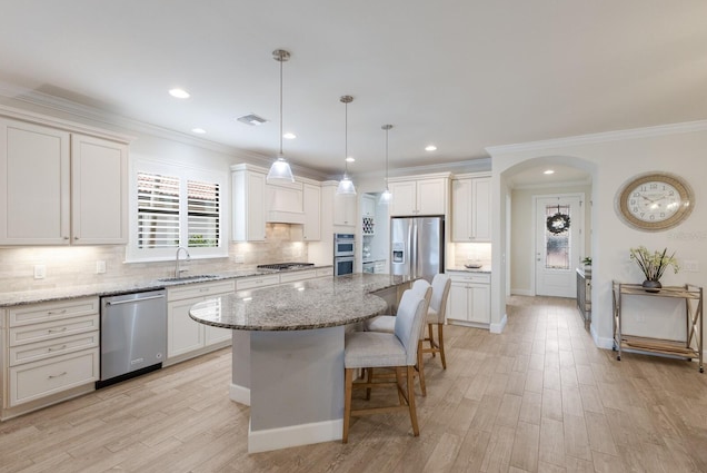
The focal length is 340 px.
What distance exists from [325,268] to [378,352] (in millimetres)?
3599

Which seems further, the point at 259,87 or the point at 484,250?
the point at 484,250

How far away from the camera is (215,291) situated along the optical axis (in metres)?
4.05

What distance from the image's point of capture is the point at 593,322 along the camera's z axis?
4636 millimetres

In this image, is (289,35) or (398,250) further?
(398,250)

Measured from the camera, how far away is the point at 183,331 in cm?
372

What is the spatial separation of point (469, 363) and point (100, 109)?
471 centimetres

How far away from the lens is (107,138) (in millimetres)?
3320

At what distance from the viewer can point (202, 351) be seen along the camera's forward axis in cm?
400

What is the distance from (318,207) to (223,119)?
2564mm

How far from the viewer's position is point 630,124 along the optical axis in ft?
12.5

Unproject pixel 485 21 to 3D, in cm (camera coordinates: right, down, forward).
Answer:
(80, -131, 207)

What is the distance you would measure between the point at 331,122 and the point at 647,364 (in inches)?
173

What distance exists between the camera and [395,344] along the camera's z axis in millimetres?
2377

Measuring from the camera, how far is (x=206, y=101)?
3.26 meters

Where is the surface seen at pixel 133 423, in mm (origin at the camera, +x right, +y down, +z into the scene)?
(-1632, 1387, 2523)

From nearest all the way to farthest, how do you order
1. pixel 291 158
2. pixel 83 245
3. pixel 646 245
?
pixel 83 245
pixel 646 245
pixel 291 158

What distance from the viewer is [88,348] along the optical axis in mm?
2958

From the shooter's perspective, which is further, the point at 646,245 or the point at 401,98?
the point at 646,245

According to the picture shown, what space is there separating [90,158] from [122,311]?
1.47 m

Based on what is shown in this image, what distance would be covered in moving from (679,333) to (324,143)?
16.0 feet

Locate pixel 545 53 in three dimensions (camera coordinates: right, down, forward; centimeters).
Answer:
(136, -129, 241)

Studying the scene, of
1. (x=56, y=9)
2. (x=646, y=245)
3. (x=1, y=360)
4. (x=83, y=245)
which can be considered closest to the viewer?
(x=56, y=9)
